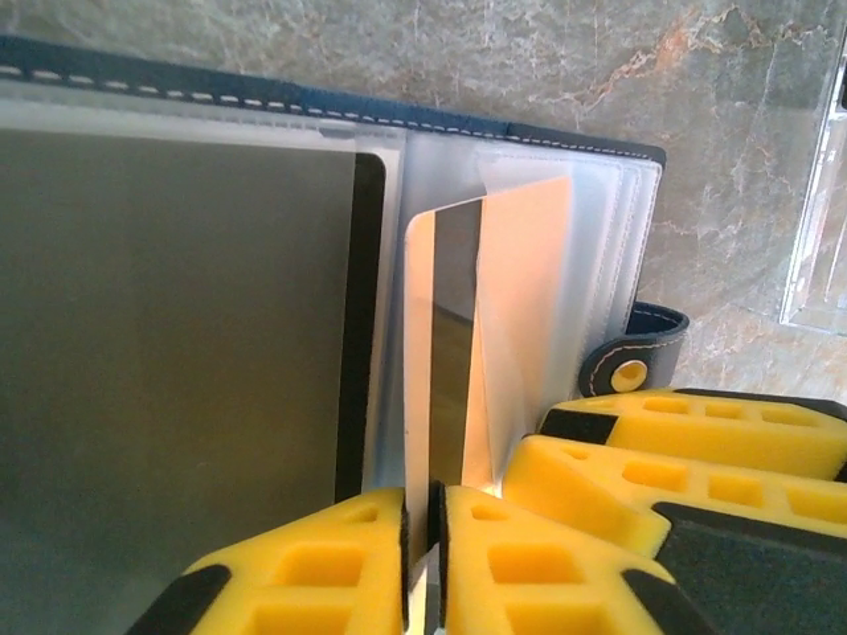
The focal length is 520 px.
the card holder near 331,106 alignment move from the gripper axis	14 mm to the left; 67 mm up
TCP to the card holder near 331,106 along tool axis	12 mm
